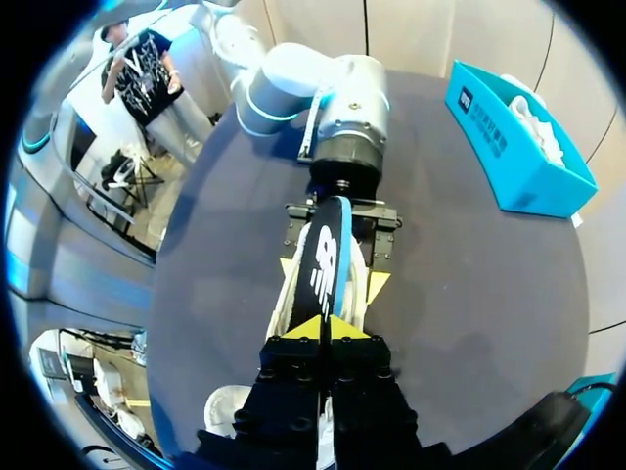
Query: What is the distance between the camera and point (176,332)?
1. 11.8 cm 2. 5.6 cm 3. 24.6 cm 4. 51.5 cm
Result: 3
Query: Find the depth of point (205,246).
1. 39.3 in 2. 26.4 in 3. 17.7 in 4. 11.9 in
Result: 4
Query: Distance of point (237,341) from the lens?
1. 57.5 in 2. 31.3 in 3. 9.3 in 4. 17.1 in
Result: 3
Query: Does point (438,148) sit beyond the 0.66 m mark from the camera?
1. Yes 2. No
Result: 2
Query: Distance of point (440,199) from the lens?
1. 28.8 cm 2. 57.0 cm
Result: 1
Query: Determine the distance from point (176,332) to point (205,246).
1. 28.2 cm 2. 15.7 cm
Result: 2
